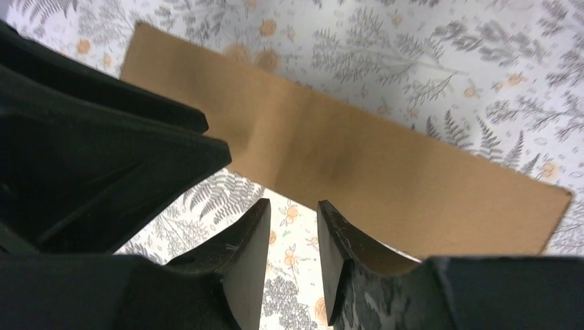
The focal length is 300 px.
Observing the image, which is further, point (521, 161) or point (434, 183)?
point (521, 161)

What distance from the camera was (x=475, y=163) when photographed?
0.472 ft

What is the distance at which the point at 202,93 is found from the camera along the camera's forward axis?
174mm

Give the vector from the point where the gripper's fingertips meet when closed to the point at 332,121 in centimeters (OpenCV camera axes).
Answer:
(2.1, -4.3, 0.9)

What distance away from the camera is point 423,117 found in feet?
1.038

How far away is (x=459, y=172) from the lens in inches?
5.73

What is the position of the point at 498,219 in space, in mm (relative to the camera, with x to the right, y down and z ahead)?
(98, 25, 143)

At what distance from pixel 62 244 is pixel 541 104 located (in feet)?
1.265

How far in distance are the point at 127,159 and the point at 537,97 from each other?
1.172ft

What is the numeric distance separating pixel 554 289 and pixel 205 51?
0.180 meters

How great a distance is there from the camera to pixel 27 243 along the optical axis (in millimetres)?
89

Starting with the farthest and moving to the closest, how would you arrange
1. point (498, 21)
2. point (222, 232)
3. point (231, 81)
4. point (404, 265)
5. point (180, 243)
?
point (180, 243) > point (498, 21) > point (231, 81) > point (222, 232) > point (404, 265)

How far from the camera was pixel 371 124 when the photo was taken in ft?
0.505

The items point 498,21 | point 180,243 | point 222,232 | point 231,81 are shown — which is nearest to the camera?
point 222,232

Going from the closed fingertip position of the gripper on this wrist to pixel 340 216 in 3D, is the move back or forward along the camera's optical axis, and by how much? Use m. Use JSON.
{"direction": "back", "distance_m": 0.032}

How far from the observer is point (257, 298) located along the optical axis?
0.108 m

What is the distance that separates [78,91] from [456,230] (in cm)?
18.1

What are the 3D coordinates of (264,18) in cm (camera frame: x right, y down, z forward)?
(-3.6, -17.7, 35.0)

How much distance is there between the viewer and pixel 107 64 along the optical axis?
0.407m

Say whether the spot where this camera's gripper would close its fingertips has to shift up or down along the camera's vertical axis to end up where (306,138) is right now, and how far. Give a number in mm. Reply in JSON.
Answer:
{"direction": "up", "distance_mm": 35}

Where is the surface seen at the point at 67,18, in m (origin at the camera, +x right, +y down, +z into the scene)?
(-0.322, -0.212, 0.417)

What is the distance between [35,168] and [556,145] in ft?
1.287

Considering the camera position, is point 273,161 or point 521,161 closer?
point 273,161

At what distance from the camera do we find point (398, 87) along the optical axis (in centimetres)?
32.0

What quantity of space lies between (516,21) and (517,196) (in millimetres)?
244

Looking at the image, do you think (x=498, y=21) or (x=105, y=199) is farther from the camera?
(x=498, y=21)

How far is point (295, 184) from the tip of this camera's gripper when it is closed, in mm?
18
